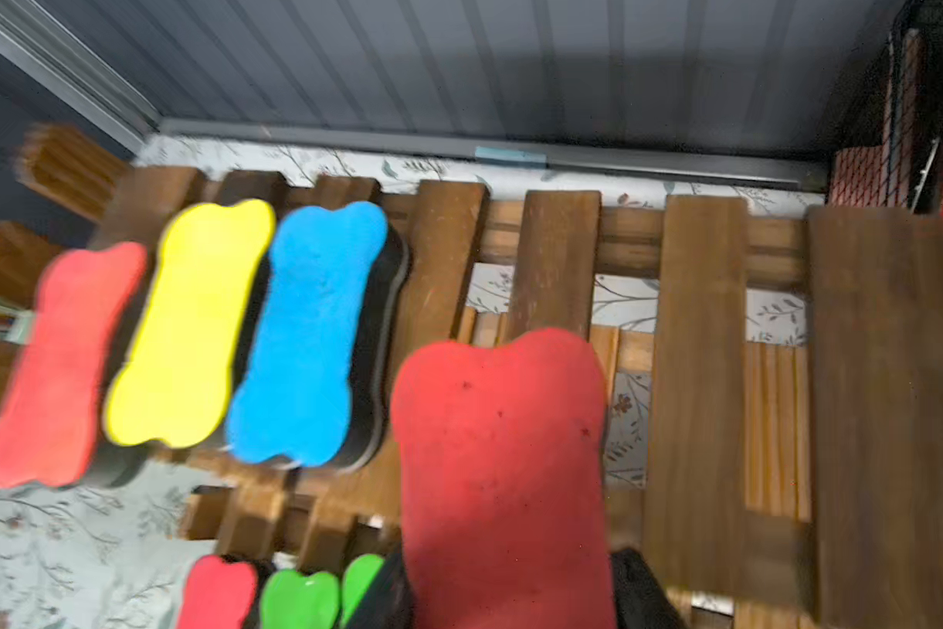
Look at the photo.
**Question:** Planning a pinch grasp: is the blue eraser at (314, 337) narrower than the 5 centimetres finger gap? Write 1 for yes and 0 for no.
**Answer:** 1

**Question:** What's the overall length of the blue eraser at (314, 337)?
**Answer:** About 6.7 centimetres

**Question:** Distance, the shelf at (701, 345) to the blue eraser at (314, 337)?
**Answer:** About 10.4 centimetres

